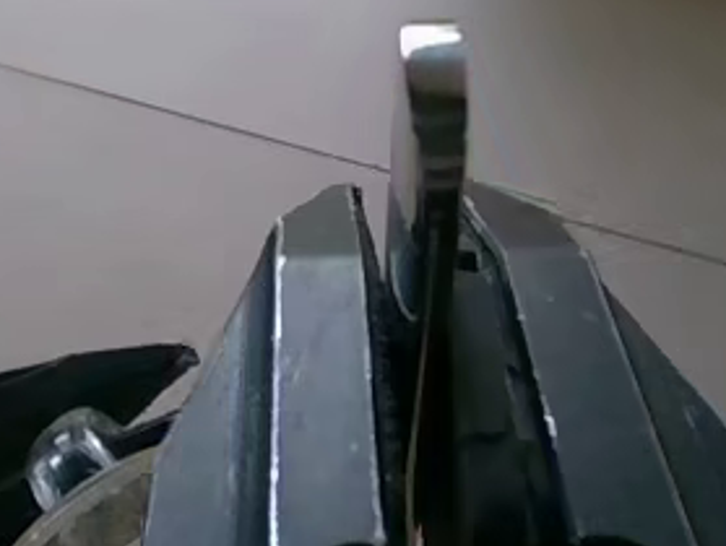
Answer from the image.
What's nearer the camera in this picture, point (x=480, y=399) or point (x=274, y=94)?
point (x=480, y=399)
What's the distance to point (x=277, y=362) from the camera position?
70 mm
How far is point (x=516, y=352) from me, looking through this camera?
72 mm
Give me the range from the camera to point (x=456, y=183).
66 mm
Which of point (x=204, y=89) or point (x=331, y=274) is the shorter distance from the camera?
point (x=331, y=274)
